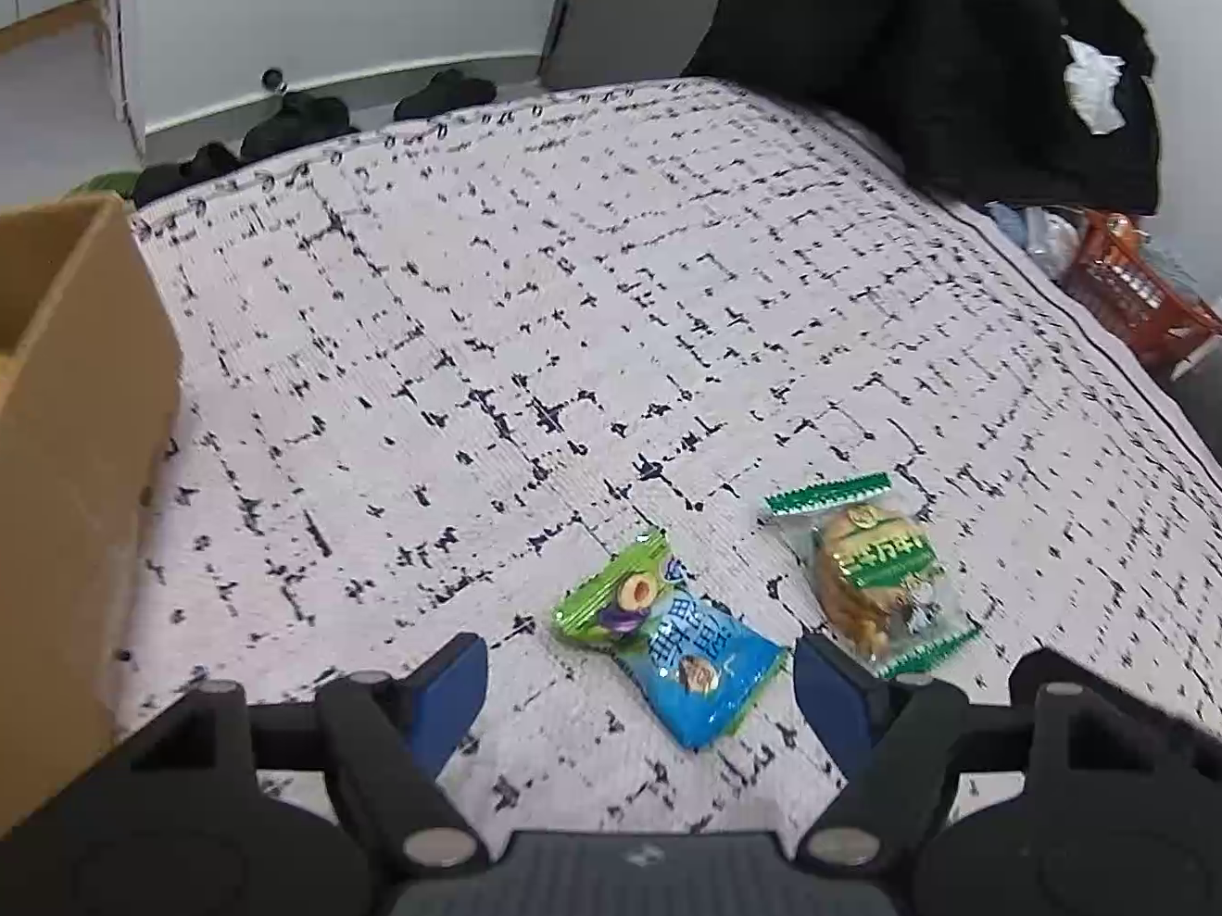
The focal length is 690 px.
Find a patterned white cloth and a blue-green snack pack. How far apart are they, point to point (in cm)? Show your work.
Patterned white cloth: pixel (476, 345), depth ≈ 27.5 cm
Blue-green snack pack: pixel (698, 663), depth ≈ 20.6 cm
Offset in the image plane ≈ 14.0 cm
Depth offset = 27.5 - 20.6 = 6.9 cm
Total distance = √(offset in the image plane² + depth offset²) = √(14.0² + 6.9²) = 15.6 cm
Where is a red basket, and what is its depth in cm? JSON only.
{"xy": [1130, 299], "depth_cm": 44.1}
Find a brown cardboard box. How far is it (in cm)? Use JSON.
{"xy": [117, 362], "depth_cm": 15.8}
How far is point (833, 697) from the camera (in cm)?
11.9
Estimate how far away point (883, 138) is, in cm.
49.0
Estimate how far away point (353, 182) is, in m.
0.312
